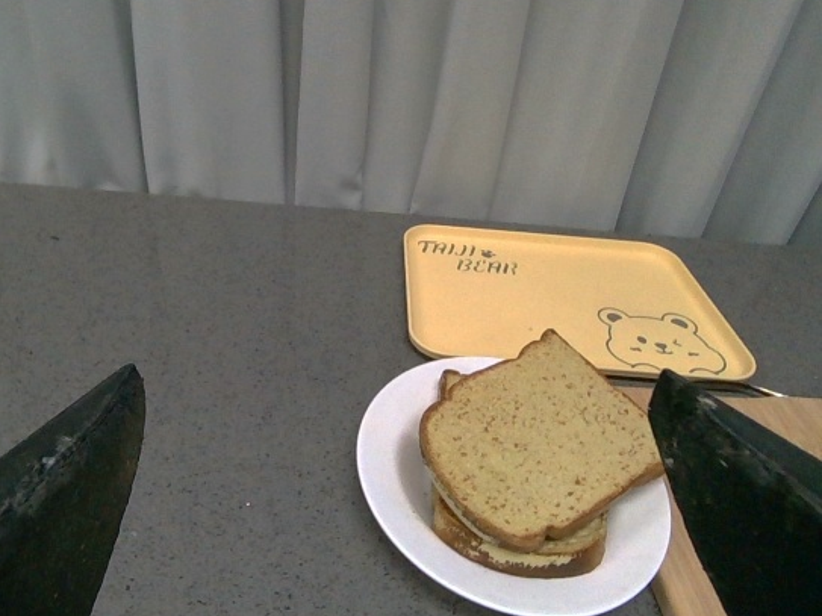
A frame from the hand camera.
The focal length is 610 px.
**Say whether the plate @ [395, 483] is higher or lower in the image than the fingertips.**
lower

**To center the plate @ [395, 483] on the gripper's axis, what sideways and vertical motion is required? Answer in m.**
right by 0.028; down by 0.243

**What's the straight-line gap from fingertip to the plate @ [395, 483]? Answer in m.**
0.311

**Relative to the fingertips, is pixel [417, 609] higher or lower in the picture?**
lower

